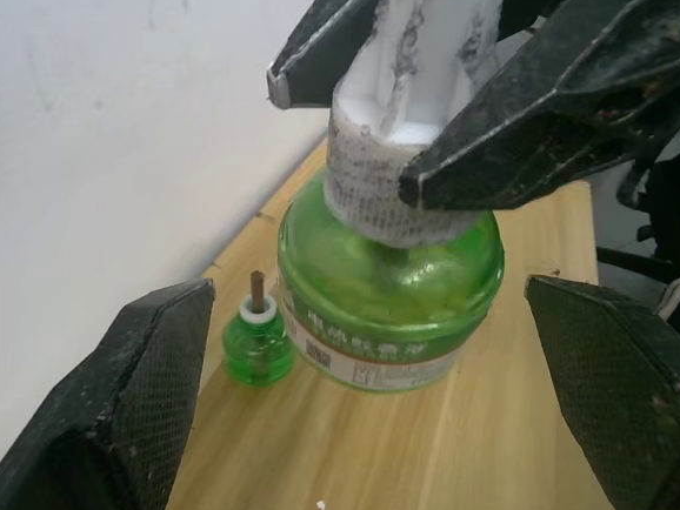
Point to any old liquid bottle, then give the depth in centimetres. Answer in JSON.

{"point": [254, 350], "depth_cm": 28}

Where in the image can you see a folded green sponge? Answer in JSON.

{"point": null}

